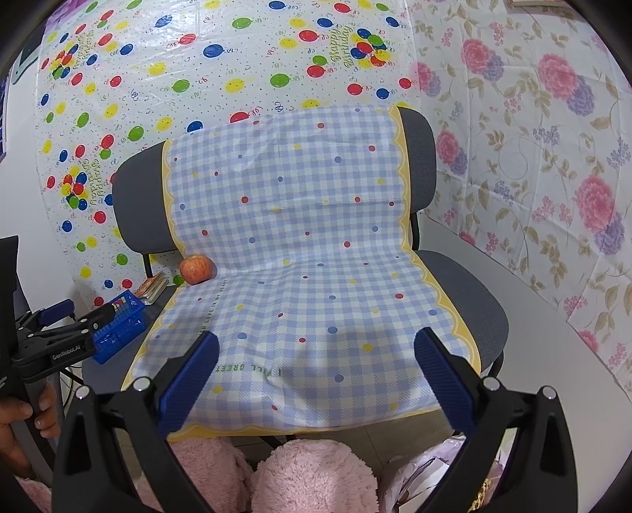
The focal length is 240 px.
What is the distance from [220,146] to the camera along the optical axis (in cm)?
46.0

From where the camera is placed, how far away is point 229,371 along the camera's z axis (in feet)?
0.97

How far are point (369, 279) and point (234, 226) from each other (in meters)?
0.32

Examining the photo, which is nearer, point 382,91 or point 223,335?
point 223,335

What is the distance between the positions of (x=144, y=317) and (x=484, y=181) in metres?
0.91

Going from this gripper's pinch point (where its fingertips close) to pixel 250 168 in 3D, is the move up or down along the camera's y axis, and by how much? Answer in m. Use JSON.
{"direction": "up", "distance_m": 0.245}

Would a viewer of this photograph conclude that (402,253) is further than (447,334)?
Yes

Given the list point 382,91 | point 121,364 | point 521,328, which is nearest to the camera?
point 121,364

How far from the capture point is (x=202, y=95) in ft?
1.55

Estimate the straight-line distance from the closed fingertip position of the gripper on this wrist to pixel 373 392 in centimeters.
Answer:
20.3

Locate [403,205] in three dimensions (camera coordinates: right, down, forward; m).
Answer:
(0.206, -0.144, 0.532)

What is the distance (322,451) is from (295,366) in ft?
0.40

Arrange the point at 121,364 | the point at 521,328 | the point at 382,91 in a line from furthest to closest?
the point at 382,91 → the point at 521,328 → the point at 121,364

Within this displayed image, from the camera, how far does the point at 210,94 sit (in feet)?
1.57

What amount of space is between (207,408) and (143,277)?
637mm

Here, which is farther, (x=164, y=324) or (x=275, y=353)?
(x=164, y=324)

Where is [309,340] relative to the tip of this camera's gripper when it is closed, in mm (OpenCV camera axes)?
(-11, 72, 219)

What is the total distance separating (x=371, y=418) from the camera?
0.27 meters

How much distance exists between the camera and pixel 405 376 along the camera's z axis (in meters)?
0.28

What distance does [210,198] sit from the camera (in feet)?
1.61

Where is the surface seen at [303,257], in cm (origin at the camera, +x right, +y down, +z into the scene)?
(-2.9, -2.1, 57.8)

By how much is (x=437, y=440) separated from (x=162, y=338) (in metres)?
0.77

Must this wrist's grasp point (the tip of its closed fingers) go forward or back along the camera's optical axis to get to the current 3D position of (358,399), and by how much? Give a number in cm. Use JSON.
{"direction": "forward", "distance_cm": 14.1}

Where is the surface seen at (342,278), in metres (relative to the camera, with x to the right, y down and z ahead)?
(0.054, 0.024, 0.488)

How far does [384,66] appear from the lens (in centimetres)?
54.3

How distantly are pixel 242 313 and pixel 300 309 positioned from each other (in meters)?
0.10

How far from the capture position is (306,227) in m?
0.55
